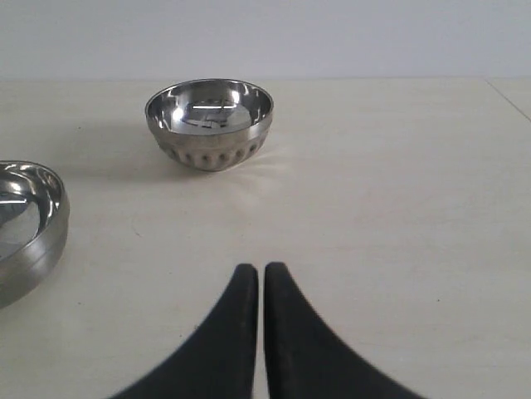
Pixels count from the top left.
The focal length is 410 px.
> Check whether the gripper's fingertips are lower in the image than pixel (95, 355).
nope
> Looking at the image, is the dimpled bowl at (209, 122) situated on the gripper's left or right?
left
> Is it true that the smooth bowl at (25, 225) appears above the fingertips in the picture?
yep
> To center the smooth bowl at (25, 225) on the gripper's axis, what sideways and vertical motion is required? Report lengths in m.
left: 0.209 meters, then down: 0.092 meters
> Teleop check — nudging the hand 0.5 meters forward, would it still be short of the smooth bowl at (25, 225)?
nope
